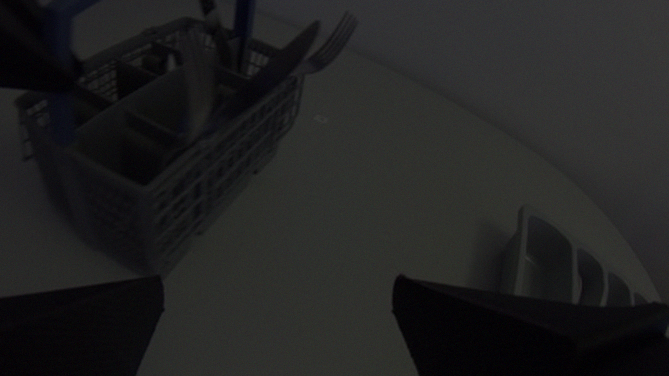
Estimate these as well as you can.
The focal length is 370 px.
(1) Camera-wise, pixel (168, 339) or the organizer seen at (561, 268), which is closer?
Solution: pixel (168, 339)
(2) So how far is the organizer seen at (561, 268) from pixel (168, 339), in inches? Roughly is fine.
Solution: 16in
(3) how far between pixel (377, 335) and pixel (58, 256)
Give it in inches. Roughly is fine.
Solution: 11in
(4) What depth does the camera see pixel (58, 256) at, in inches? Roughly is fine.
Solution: 10in
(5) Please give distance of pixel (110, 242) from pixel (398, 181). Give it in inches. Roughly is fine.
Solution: 13in
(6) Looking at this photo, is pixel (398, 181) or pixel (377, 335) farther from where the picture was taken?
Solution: pixel (398, 181)
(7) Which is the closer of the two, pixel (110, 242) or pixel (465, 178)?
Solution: pixel (110, 242)
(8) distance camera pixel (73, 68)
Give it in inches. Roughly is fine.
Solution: 7in
